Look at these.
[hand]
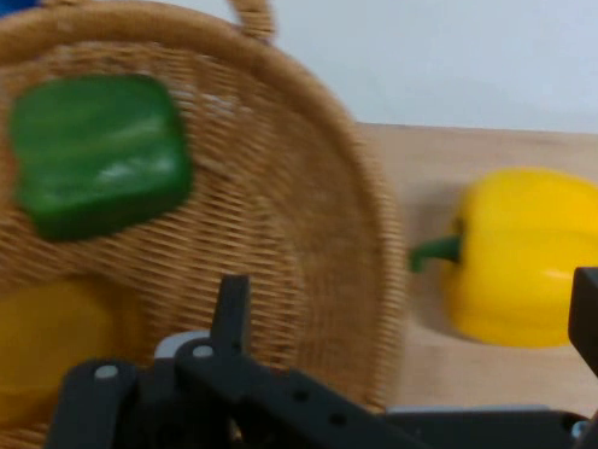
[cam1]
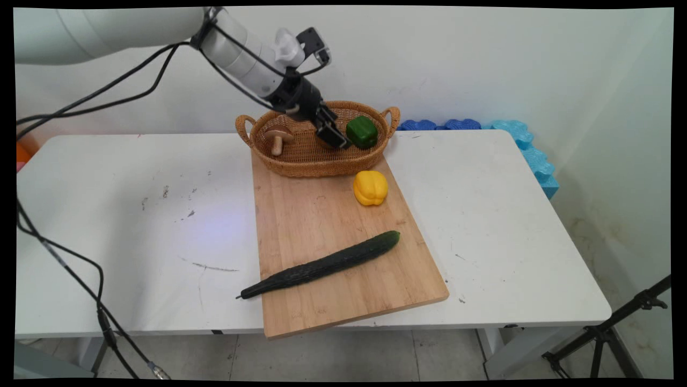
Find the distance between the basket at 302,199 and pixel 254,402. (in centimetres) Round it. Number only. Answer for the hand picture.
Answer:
25
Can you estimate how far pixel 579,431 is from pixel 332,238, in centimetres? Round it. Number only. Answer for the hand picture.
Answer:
24
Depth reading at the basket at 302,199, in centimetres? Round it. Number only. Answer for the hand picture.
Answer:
36
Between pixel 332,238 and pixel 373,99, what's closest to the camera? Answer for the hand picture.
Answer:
pixel 332,238
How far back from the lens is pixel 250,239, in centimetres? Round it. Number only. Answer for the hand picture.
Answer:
37
